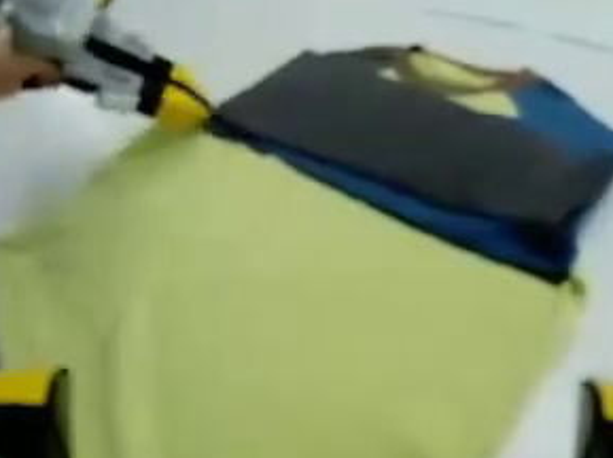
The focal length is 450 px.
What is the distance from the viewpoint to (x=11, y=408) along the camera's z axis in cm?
7.7

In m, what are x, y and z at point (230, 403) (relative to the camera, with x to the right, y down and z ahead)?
(-0.035, 0.082, 0.194)

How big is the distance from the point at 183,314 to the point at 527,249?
0.188 meters

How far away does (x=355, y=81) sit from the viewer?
38.8cm

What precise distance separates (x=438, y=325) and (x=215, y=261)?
134 mm

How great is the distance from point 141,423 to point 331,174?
0.640 ft

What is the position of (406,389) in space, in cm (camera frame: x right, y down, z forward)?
(4.3, 7.1, 18.2)

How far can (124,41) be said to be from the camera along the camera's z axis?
0.336m

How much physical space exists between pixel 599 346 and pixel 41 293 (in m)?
0.334

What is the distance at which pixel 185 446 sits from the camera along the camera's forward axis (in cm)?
18.0

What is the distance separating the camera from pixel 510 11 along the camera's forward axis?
1.538 feet

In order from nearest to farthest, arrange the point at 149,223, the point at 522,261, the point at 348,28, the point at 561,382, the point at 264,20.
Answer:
the point at 561,382
the point at 522,261
the point at 149,223
the point at 348,28
the point at 264,20

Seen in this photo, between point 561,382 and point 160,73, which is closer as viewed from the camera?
point 561,382

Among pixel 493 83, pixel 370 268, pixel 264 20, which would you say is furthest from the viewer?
pixel 264 20

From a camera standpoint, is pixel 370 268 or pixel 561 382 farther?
pixel 370 268

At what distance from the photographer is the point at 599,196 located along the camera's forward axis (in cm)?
21.6

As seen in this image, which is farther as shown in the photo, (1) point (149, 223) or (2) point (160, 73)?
(2) point (160, 73)

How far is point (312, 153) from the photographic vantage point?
31.6 centimetres

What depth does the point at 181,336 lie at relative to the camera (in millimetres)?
227

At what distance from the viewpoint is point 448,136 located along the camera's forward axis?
0.299 m

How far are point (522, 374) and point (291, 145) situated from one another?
22.7cm

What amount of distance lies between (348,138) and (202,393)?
0.205m

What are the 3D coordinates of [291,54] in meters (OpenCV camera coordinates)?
(-0.017, -0.198, 0.478)
